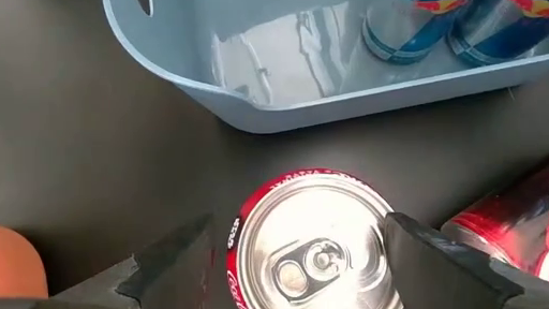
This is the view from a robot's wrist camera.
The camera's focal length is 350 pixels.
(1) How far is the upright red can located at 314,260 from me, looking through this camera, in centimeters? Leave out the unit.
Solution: 10.9
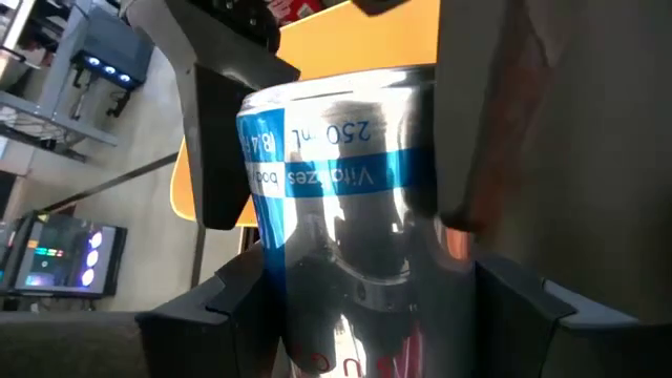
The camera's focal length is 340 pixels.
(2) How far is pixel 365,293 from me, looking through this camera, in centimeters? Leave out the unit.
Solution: 6.3
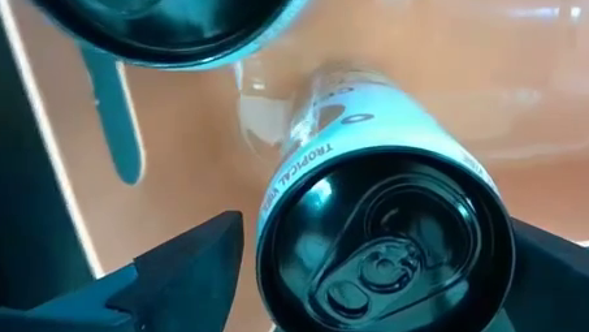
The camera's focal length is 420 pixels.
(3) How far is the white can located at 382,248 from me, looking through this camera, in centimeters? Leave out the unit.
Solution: 8.3
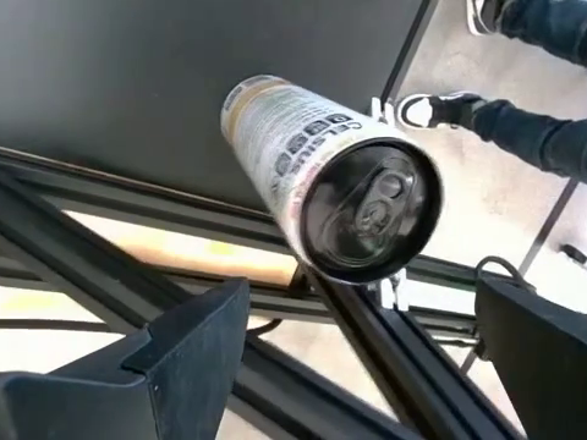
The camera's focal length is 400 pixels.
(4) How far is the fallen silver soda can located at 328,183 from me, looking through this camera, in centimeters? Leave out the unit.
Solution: 12.2
